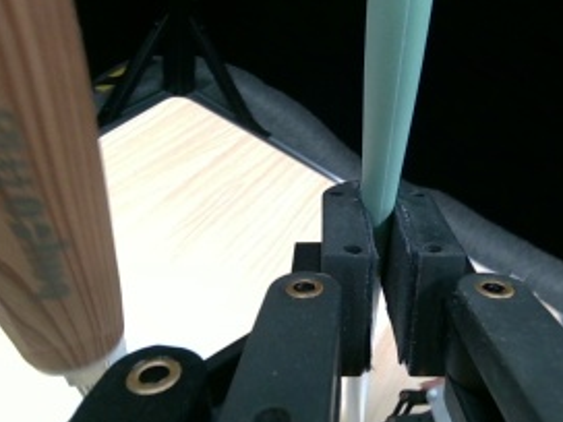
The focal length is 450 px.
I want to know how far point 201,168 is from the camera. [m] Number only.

0.580

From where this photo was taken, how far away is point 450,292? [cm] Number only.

7.9

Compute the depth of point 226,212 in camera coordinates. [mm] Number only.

540

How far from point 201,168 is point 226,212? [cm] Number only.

7.6

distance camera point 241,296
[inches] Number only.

18.4

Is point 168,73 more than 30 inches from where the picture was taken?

Yes

